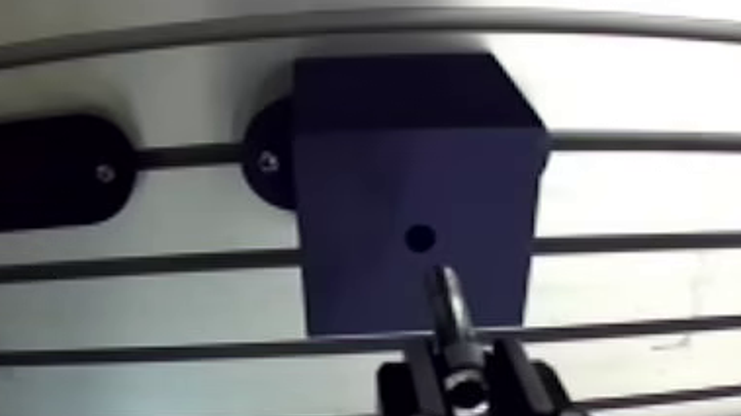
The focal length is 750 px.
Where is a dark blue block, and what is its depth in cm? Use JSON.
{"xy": [419, 129], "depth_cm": 21.1}
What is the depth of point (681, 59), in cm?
26.4
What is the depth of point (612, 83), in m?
0.272
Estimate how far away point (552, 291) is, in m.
0.331
